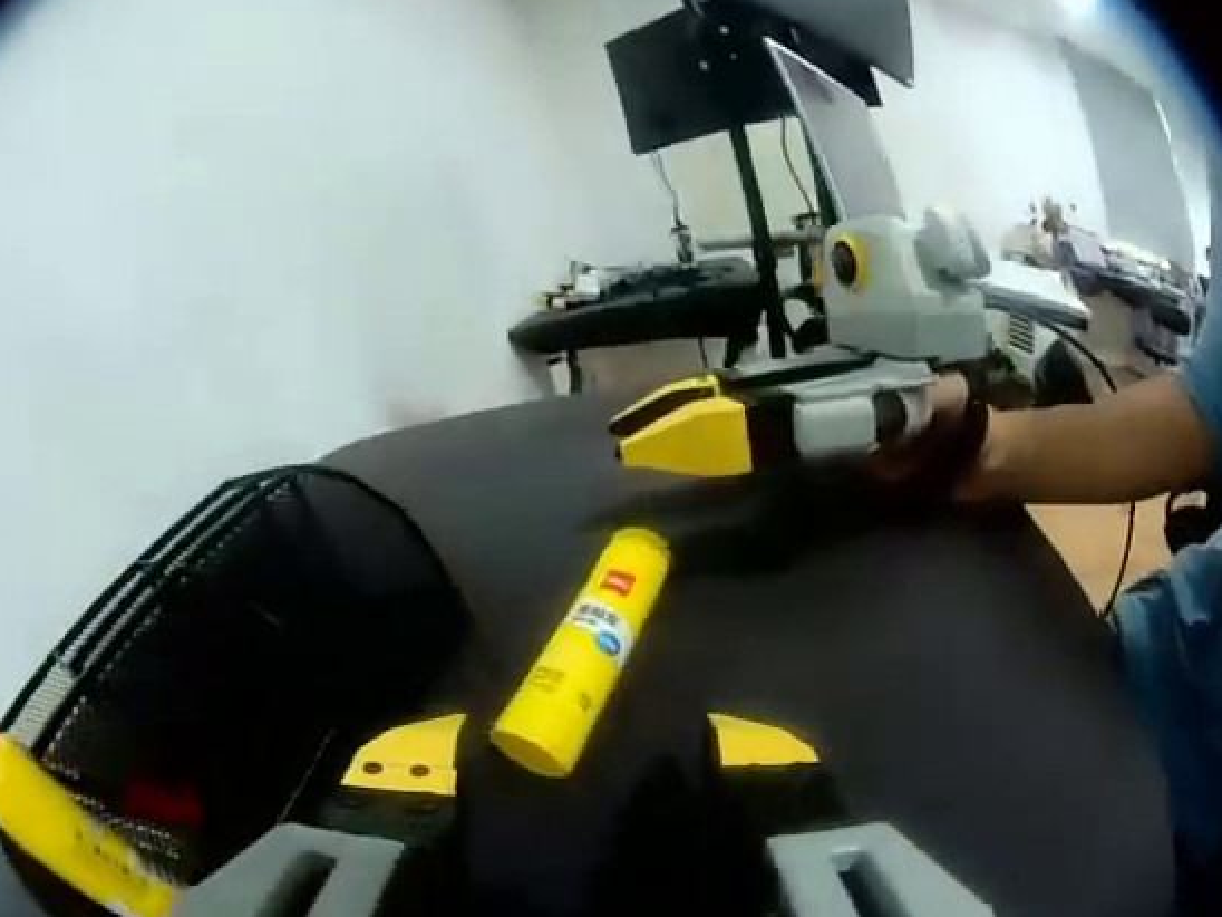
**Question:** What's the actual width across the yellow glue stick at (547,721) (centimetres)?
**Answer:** approximately 2.8 cm

